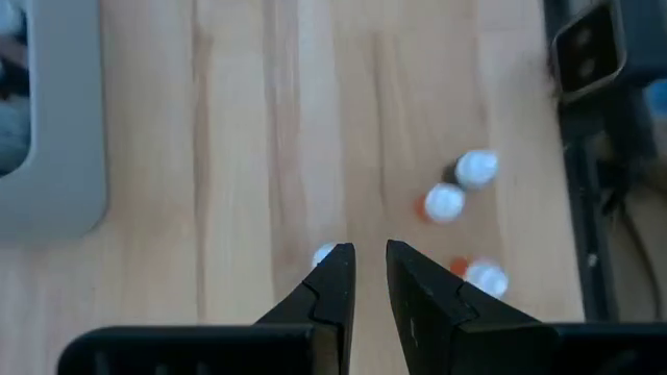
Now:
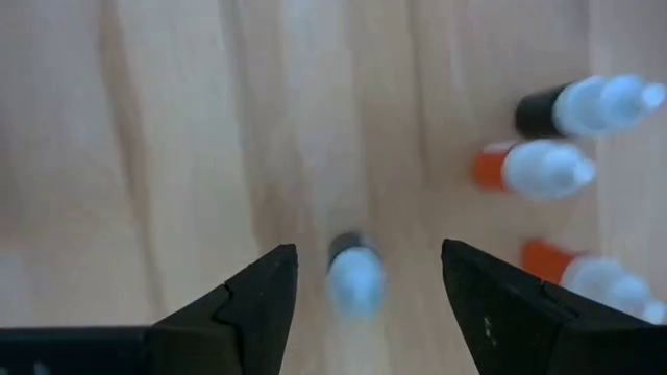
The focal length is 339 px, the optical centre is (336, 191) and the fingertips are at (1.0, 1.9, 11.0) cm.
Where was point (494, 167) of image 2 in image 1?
[422, 203]
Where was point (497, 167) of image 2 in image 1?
[422, 203]
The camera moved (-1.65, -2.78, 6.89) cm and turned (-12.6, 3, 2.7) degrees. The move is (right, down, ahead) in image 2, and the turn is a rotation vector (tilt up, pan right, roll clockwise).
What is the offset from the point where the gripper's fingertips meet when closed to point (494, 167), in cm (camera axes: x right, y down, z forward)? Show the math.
Match in image 1: (422, 203)
Lens distortion: small
Without the rotation = (422, 203) rotated by (12.6, -3, -2.7) degrees = (403, 124)
Shift in x = 403 - 494 = -91 px
Pixels from centre = 403 - 336 = 67 px
Depth = (focal length * move right - pixels from centre * move ahead) / shift = (339 * (-1.65) - 67 * 6.89) / (-91) = (-559.35 - 461.63) / (-91) = -1020.98 / (-91) = 11.2 cm
Right of the camera = (x - centre x) * depth / focal length = (494 - 336) * 11.2 / 339 = 5.2 cm
Down from the camera = (y - centre y) * depth / focal length = (167 - 191) * 11.2 / 339 = -0.8 cm
From the fingertips = (right, down, depth) - fingertips = (5.2, -0.8, 11.2) - (1.0, 1.9, 11.0) = (4.2, -2.7, 0.2) cm
Would closing now pinch that exact spot? no
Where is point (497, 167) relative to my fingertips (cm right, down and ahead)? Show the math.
Match in image 1: (422, 203)
Lens distortion: small
Without the rotation = (422, 203) rotated by (12.6, -3, -2.7) degrees = (403, 124)
Shift in x = 403 - 497 = -94 px
Pixels from centre = 403 - 336 = 67 px
Depth = (focal length * move right - pixels from centre * move ahead) / shift = (339 * (-1.65) - 67 * 6.89) / (-94) = (-559.35 - 461.63) / (-94) = -1020.98 / (-94) = 10.9 cm
Right of the camera = (x - centre x) * depth / focal length = (497 - 336) * 10.9 / 339 = 5.2 cm
Down from the camera = (y - centre y) * depth / focal length = (167 - 191) * 10.9 / 339 = -0.8 cm
From the fingertips = (right, down, depth) - fingertips = (5.2, -0.8, 10.9) - (1.0, 1.9, 11.0) = (4.2, -2.7, -0.1) cm
Would closing now pinch that exact spot? no
